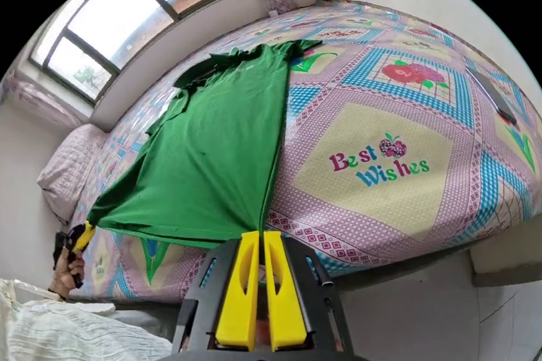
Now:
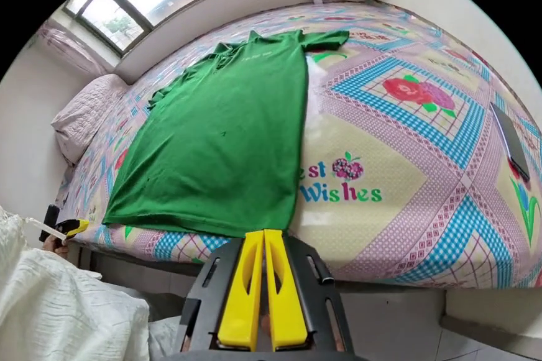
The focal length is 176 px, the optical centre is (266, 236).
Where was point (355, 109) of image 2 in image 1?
[373, 96]
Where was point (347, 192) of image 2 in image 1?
[401, 169]
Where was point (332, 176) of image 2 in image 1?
[383, 157]
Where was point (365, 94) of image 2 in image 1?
[373, 83]
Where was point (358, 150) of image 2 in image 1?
[394, 130]
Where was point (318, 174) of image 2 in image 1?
[369, 158]
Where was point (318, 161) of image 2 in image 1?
[365, 145]
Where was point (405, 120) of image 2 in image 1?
[416, 99]
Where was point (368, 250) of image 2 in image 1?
[441, 214]
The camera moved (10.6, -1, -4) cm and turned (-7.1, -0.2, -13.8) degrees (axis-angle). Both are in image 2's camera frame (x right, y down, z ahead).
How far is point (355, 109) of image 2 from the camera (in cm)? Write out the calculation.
Match in image 1: (373, 96)
Lens distortion: too large to triangulate
Depth by eye ≈ 24.3 cm
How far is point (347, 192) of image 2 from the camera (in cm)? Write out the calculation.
Match in image 1: (401, 169)
Lens distortion: too large to triangulate
Depth by eye ≈ 23.4 cm
